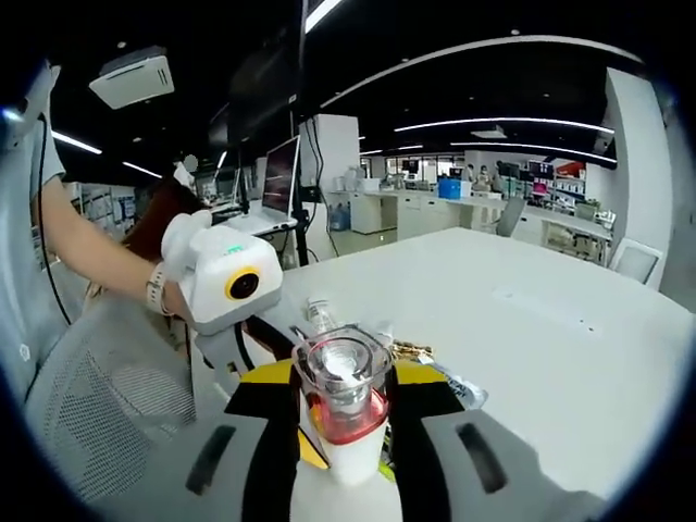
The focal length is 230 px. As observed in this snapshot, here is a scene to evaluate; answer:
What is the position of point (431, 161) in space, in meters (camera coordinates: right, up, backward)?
(2.169, 2.500, -5.125)

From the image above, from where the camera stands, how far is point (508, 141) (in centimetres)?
392.5

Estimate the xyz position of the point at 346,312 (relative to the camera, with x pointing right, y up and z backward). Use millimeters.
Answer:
(2, -97, -420)

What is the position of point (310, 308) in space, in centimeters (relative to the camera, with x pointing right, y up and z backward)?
(-6.1, -8.4, -39.4)

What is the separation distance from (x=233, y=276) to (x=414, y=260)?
0.590 metres

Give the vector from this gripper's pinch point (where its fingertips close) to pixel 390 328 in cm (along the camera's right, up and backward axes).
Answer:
(5.7, -4.7, -20.0)

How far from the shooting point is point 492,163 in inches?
173.23

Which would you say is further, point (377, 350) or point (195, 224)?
point (195, 224)

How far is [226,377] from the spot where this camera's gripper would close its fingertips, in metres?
0.101

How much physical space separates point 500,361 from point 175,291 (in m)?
0.413

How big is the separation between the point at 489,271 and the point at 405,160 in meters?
5.369

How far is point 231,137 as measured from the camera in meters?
0.767

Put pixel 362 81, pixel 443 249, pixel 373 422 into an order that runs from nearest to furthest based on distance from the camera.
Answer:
pixel 373 422
pixel 443 249
pixel 362 81

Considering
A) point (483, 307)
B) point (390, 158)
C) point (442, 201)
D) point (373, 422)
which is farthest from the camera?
point (390, 158)

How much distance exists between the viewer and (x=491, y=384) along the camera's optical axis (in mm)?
218

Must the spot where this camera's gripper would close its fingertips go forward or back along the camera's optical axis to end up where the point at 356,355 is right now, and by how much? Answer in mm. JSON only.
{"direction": "back", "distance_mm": 35}

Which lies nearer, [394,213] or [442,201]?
[442,201]

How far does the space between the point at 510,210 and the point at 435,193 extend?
59.06 inches

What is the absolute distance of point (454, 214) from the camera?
2.522 metres

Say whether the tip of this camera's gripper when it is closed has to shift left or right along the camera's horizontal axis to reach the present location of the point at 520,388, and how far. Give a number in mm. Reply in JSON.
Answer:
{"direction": "right", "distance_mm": 215}

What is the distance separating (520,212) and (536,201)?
3000 millimetres

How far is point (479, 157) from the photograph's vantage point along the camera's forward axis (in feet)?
15.028

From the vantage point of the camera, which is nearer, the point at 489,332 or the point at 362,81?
the point at 489,332

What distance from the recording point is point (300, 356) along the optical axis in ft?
0.318

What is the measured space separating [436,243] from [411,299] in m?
0.438

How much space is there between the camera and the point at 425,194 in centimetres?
296.3

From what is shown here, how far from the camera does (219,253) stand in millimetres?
125
